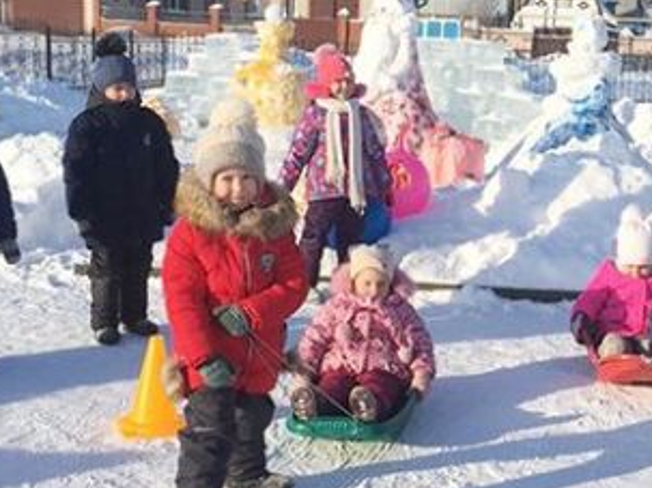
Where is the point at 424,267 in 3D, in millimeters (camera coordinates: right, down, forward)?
(702, 166, 7096)

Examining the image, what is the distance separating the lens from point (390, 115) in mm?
9697

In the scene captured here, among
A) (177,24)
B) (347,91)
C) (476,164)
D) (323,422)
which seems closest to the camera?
(323,422)

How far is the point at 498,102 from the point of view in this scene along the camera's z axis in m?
12.8

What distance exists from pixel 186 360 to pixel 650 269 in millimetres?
2834

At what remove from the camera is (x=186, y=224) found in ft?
11.9

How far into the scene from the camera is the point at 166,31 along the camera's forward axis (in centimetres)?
3534

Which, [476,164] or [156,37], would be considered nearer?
[476,164]

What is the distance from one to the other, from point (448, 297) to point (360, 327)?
7.22ft

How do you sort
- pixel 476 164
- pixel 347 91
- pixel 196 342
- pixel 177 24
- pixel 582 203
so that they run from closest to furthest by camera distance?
pixel 196 342, pixel 347 91, pixel 582 203, pixel 476 164, pixel 177 24

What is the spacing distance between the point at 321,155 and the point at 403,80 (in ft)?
12.6

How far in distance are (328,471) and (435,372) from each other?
3.30 ft

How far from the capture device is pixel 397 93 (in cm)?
982

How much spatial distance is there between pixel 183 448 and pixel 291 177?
2.83 m

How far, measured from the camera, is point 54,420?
4816 mm

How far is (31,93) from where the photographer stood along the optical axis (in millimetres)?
18297

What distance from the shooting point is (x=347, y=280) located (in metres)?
4.77

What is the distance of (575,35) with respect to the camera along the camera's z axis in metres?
11.9

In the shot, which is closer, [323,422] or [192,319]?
[192,319]

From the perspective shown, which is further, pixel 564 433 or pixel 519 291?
pixel 519 291

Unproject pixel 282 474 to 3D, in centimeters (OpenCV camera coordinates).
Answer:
(-16, 93, 420)

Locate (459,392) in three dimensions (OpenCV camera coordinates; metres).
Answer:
(0.69, 0.76, 5.20)

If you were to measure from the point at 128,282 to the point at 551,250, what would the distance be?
9.77 feet
